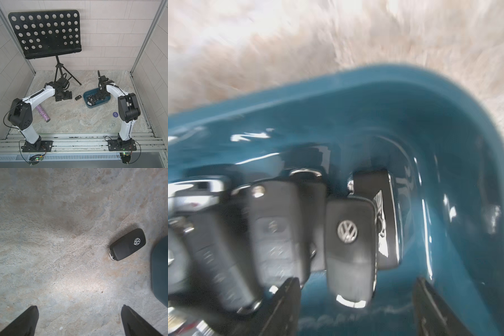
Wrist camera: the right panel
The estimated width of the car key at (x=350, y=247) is 3.4cm.
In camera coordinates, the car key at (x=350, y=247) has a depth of 11.6cm.
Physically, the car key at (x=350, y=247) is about 6.9cm in length.
